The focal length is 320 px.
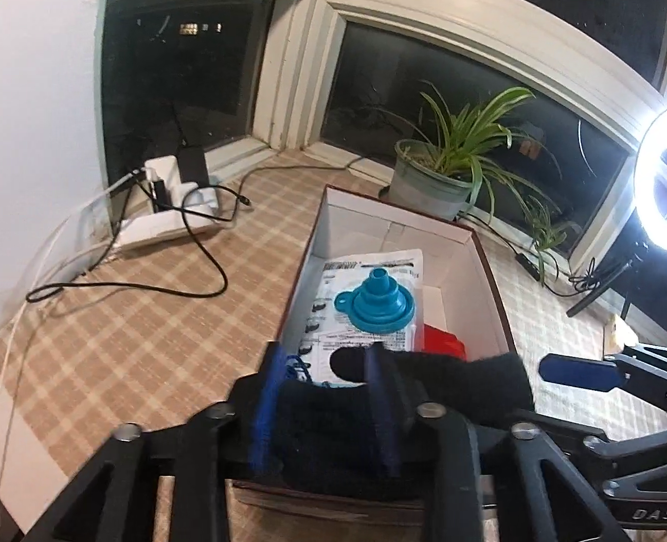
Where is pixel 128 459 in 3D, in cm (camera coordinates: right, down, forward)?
(-4.9, 4.6, 5.5)

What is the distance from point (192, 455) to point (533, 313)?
513mm

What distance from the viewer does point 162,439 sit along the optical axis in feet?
0.224

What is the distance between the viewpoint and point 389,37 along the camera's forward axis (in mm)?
483

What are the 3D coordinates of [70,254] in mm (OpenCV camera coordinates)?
(-291, -18, 262)

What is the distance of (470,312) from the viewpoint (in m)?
0.312

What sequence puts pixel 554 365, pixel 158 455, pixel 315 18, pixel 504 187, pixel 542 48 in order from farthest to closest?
pixel 504 187 → pixel 315 18 → pixel 542 48 → pixel 554 365 → pixel 158 455

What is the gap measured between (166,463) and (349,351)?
187mm

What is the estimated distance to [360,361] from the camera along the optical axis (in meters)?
0.233

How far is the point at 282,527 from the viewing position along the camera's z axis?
6.84 inches

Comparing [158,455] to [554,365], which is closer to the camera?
[158,455]

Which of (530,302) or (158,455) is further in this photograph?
(530,302)

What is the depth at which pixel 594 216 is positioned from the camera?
493 millimetres

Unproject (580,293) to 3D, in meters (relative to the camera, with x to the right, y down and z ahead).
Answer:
(0.532, 0.050, 0.527)

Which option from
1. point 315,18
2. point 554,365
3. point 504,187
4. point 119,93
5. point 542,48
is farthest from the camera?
point 504,187

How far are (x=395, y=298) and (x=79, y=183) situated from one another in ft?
1.107

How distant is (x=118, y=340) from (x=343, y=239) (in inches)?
10.99

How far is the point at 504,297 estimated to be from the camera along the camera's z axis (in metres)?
0.442

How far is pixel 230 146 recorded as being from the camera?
555 mm

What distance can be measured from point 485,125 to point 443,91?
0.169 m

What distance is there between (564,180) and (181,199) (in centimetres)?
66.6

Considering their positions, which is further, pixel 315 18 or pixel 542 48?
pixel 315 18

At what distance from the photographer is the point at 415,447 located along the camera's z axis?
0.067 m
